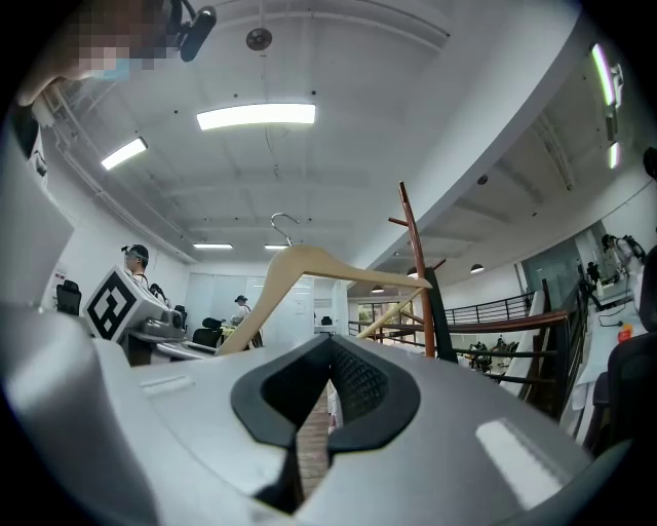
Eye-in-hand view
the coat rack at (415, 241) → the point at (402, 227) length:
1.6 m
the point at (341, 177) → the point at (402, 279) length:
3.1 m
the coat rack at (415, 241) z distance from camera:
0.5 m
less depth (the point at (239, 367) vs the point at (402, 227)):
The point at (239, 367)
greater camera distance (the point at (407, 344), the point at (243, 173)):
The point at (243, 173)
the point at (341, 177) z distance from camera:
2.9 m
